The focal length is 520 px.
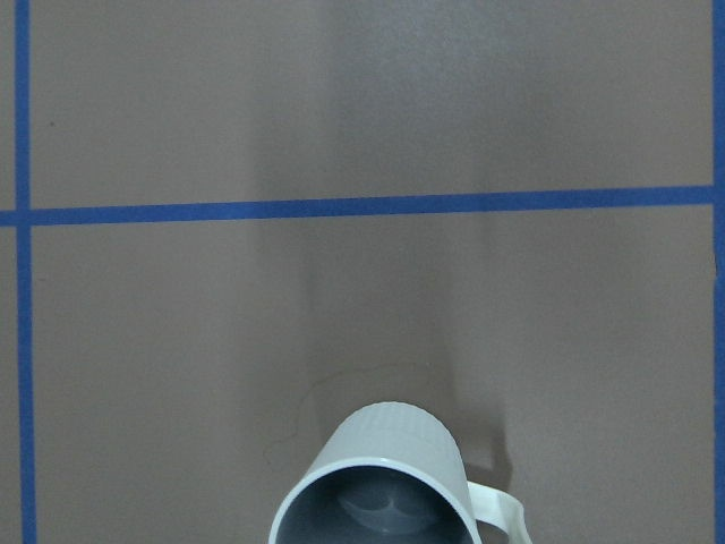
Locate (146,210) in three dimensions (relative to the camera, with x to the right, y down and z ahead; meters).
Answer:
(-0.130, -0.036, 0.313)

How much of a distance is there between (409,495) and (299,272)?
140 millimetres

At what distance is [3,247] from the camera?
0.326 meters

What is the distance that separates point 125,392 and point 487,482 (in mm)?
219

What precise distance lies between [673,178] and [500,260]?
0.323ft

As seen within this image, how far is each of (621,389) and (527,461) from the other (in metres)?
0.064

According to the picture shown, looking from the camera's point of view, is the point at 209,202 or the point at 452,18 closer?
the point at 452,18

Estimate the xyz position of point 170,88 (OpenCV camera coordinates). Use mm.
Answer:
(-114, -107, 310)

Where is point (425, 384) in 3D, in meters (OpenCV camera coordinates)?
(0.034, 0.064, 0.293)

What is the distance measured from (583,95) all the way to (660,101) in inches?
1.54

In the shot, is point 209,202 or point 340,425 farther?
point 209,202

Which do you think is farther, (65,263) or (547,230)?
(65,263)

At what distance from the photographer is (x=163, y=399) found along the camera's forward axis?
1.028 ft

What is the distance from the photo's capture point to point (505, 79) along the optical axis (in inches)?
11.21

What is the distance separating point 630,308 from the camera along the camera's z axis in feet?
0.914

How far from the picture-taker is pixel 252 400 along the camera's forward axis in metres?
0.307

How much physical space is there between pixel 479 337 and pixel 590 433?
7.8 cm

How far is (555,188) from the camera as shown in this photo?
282mm

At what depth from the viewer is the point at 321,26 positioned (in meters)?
0.297

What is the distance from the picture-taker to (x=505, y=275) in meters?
0.287

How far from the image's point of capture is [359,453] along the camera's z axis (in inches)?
8.19
